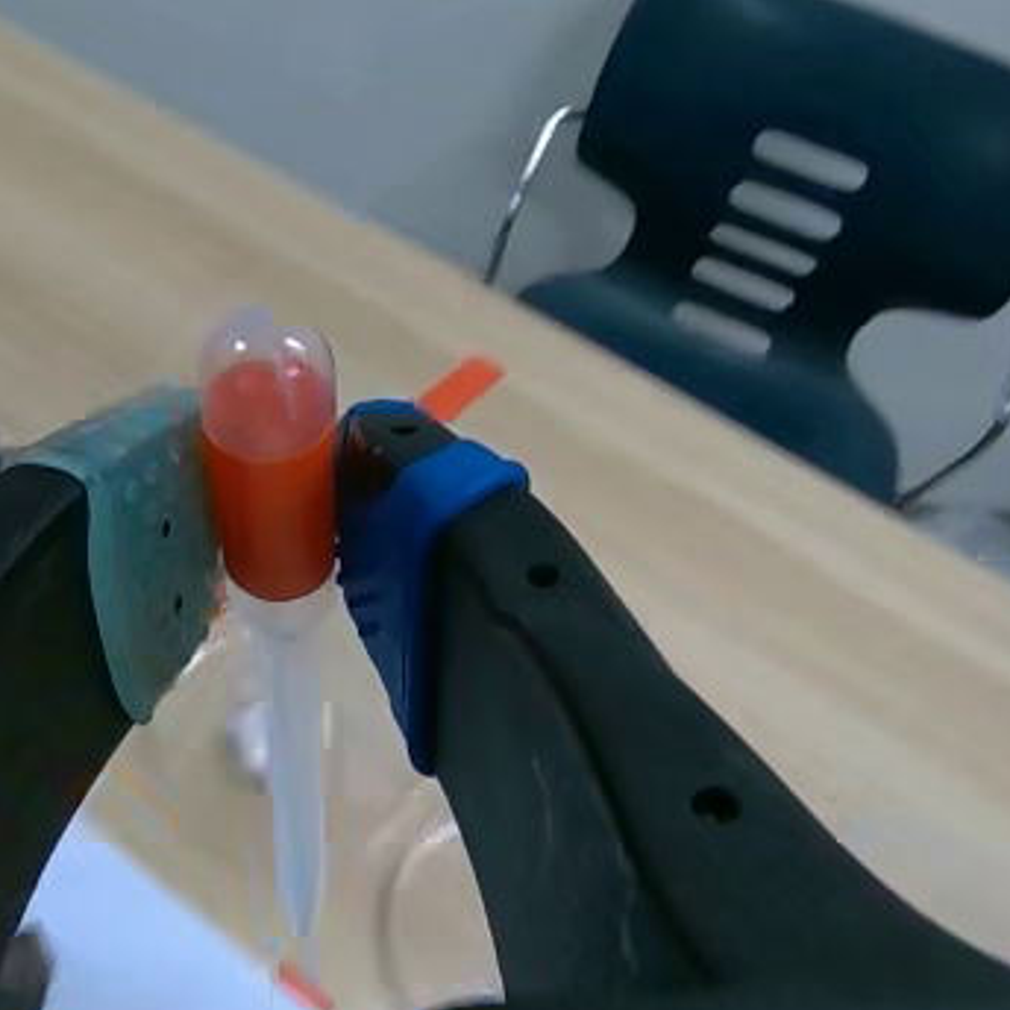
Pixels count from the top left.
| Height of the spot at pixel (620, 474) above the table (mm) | 0 |
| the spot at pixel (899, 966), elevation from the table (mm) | 287 |
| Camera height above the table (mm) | 333 |
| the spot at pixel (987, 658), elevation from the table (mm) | 0 |
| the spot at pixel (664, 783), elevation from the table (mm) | 281 |
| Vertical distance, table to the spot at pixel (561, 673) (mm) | 277 |
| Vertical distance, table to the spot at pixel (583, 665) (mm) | 278 |
